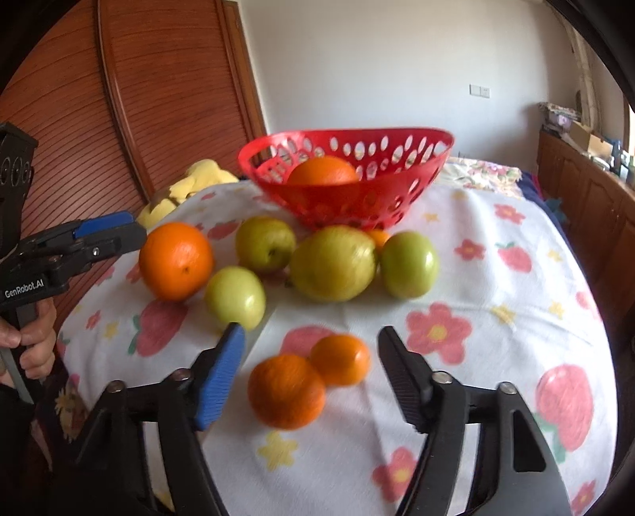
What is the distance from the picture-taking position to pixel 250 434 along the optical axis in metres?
0.126

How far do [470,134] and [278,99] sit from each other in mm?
1719

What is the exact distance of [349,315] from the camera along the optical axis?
0.190m

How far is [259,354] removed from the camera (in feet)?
0.573

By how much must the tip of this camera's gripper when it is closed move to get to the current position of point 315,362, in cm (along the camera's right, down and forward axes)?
(0.1, 2.2, 0.5)

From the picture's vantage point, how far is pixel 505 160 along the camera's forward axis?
4.751ft

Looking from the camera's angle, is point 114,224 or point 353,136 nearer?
point 114,224

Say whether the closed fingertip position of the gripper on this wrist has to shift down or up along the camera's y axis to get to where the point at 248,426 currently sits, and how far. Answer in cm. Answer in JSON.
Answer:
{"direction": "down", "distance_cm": 7.1}

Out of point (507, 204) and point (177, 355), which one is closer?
point (177, 355)

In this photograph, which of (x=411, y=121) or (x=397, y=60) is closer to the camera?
(x=397, y=60)

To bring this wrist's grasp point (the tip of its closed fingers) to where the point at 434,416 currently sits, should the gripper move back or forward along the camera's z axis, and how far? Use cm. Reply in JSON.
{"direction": "back", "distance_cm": 7.1}

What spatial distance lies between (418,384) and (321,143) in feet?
1.172

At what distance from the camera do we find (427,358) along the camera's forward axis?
5.81 inches

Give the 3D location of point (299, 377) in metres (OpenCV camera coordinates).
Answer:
(-0.006, 0.060, 0.116)

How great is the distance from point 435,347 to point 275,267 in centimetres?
15.1

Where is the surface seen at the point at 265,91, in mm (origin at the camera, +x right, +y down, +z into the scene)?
(-425, -1597, 1848)

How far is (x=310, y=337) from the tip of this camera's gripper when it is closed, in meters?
0.055

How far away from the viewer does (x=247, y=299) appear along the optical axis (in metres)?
0.172

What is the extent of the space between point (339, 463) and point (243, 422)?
0.223 ft

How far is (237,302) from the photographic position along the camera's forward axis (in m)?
0.169

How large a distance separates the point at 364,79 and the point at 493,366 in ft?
6.882

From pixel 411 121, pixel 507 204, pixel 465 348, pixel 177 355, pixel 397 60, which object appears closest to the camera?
pixel 465 348

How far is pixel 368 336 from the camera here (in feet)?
0.564

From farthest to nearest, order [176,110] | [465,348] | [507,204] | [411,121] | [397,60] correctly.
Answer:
[411,121]
[397,60]
[176,110]
[507,204]
[465,348]

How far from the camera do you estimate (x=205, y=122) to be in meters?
0.908

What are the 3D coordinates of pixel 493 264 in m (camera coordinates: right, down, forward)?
(0.183, 0.002, 0.197)

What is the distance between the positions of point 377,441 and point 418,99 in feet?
6.907
